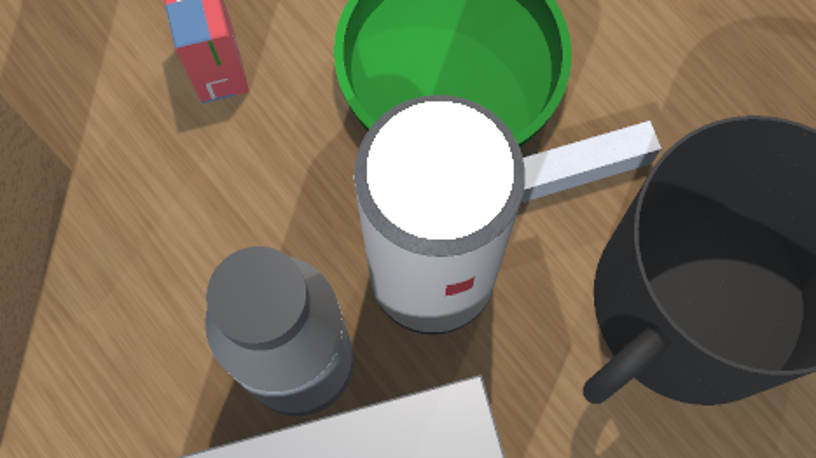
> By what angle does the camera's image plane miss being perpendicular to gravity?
17 deg
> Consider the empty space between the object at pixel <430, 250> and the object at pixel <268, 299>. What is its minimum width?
1.7 cm
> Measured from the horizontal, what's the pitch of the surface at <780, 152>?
89 deg
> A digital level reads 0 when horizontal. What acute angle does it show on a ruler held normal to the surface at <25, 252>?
0 deg
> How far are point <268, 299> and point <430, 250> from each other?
5.1 cm
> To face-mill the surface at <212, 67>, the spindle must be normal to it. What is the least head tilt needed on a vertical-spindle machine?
90 deg
